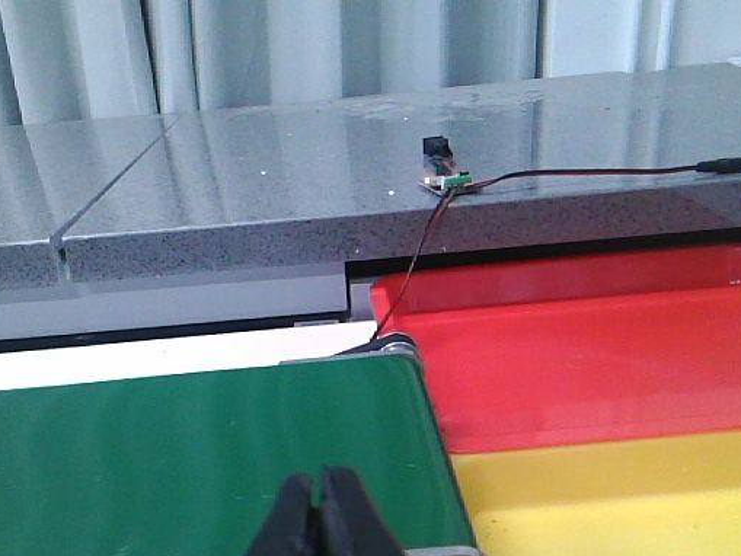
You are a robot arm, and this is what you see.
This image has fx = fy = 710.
In a vertically flipped version of this photo, is the green conveyor belt seen at (130, 476) on the left or right?
Options: left | right
left
Which side of the green conveyor belt seen at (130, 476) do I nudge, right or left, so it ends up farther from the middle of the image?
Options: left | right
right
